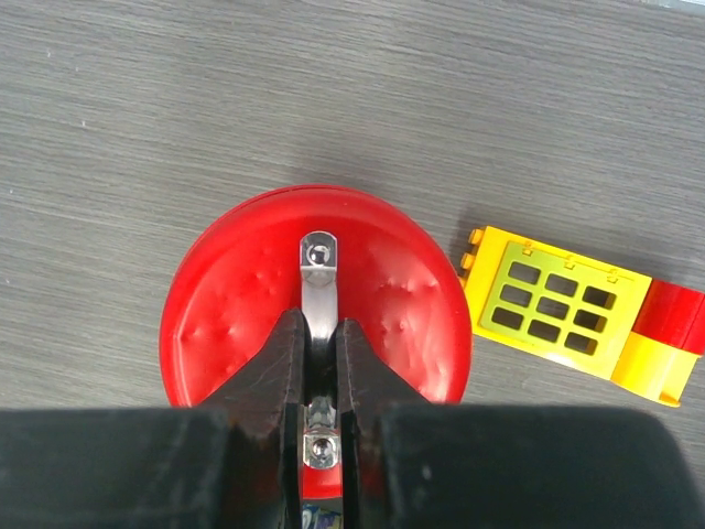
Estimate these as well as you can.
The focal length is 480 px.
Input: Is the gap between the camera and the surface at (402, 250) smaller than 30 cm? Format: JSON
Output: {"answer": true}
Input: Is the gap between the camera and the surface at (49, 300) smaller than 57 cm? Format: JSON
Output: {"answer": true}
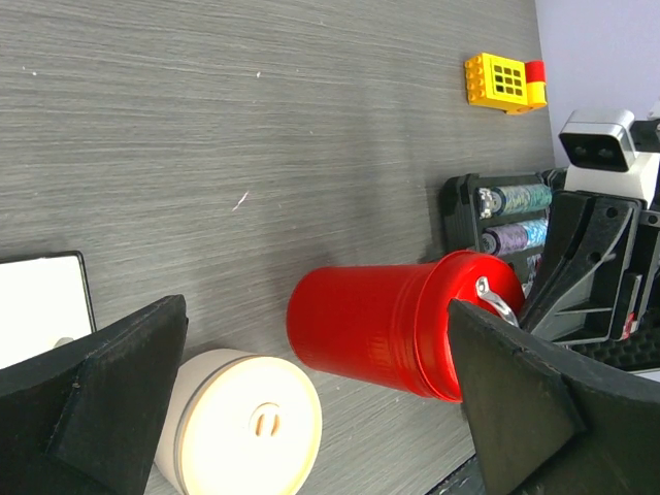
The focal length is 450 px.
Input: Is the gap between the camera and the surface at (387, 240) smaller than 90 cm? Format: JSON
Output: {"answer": true}
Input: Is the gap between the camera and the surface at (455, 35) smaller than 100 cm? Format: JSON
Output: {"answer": true}
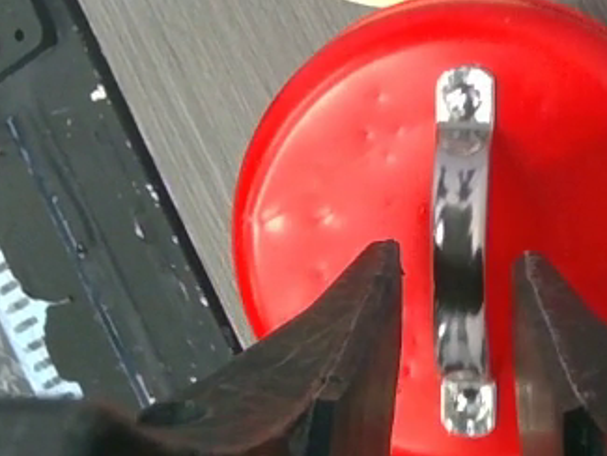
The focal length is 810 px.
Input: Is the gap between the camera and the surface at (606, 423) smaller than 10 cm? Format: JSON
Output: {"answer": true}
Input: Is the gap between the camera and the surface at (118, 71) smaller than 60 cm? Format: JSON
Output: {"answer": true}
